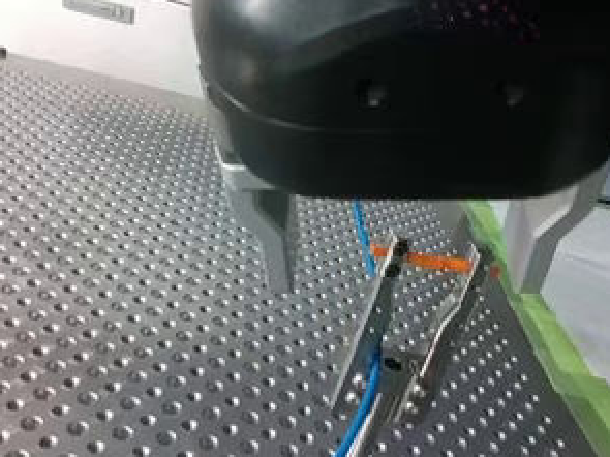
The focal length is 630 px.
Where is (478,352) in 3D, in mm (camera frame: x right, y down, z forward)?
(124, 89, 438)

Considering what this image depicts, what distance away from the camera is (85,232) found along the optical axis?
45.6cm

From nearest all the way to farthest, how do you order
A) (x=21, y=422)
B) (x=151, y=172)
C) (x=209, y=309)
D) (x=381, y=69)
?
(x=381, y=69), (x=21, y=422), (x=209, y=309), (x=151, y=172)

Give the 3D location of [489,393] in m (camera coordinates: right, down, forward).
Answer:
(0.119, 0.108, 0.398)

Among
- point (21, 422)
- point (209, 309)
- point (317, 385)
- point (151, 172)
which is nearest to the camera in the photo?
point (21, 422)

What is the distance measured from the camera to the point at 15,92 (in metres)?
0.656

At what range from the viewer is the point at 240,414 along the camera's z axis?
1.086ft

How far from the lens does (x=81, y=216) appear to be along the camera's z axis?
47.3 centimetres

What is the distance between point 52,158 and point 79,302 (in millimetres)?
202

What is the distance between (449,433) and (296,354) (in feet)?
0.336

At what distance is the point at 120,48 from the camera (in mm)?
1196

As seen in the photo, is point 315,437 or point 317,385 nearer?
point 315,437

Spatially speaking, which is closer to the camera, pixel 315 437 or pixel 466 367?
pixel 315 437

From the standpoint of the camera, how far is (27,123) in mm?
595

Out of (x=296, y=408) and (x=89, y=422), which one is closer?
(x=89, y=422)

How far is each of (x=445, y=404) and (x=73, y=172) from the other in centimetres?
34.8

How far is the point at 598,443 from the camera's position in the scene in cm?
37.9

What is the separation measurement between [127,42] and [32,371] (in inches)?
38.41

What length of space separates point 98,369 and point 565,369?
32.0 centimetres

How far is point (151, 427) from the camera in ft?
1.016

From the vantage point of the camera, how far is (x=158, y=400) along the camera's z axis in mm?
327

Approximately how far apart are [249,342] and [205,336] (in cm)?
2.6

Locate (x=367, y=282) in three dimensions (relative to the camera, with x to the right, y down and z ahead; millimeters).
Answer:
(49, 42, 489)
